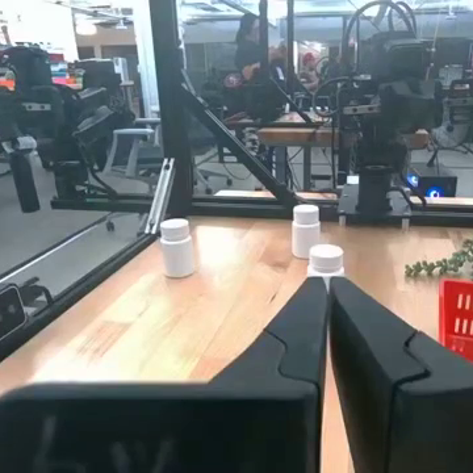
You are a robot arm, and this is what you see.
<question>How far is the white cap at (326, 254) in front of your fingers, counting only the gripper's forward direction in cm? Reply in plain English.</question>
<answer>The white cap at (326, 254) is 31.8 cm ahead.</answer>
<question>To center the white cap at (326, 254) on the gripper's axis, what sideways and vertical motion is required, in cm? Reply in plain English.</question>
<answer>Move 3.1 cm right and 12.0 cm down.</answer>
